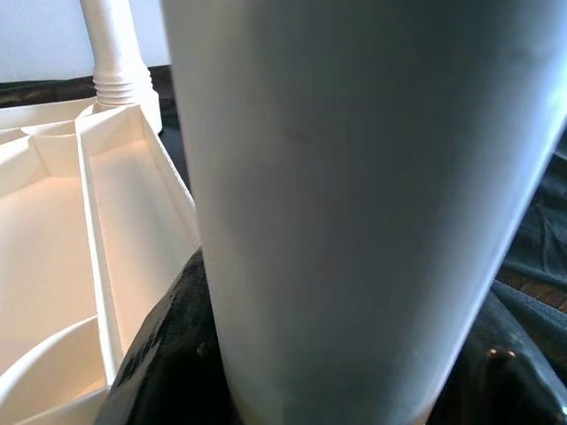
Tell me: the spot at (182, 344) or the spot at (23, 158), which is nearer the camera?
From the camera's viewpoint, the closer of the spot at (182, 344) and the spot at (23, 158) is the spot at (182, 344).
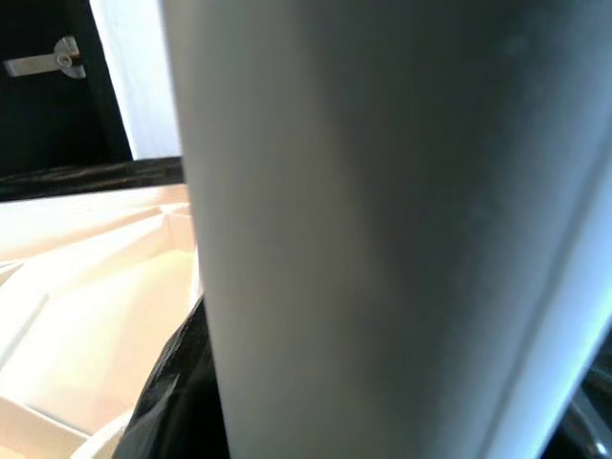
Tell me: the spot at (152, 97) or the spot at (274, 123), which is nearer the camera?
From the camera's viewpoint, the closer of the spot at (152, 97) and the spot at (274, 123) is the spot at (274, 123).
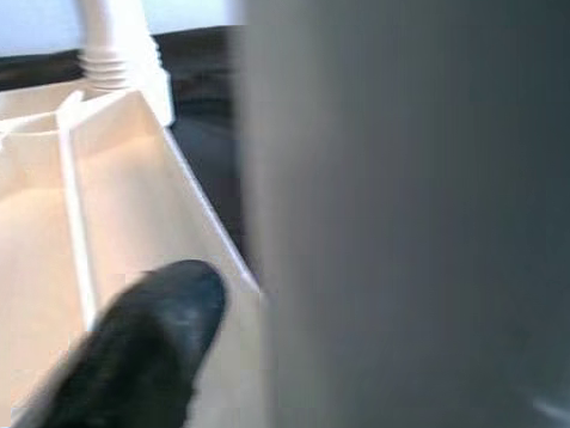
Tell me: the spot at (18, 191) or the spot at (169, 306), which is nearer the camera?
From the camera's viewpoint, the closer of the spot at (18, 191) and the spot at (169, 306) is the spot at (169, 306).
